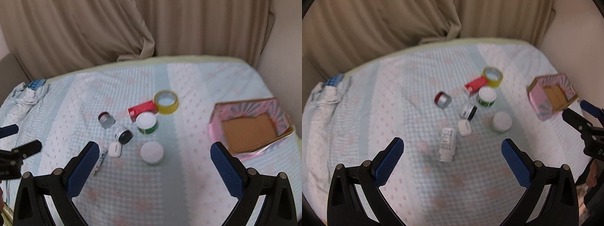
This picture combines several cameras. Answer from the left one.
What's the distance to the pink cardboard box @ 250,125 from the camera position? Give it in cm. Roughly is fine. Looks like 41 centimeters.
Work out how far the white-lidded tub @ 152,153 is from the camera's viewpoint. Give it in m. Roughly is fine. The depth is 0.37 meters.
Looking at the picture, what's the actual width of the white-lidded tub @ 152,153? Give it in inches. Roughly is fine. It measures about 3 inches.
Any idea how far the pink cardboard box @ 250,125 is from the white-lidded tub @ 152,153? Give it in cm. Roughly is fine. Approximately 39 centimeters.
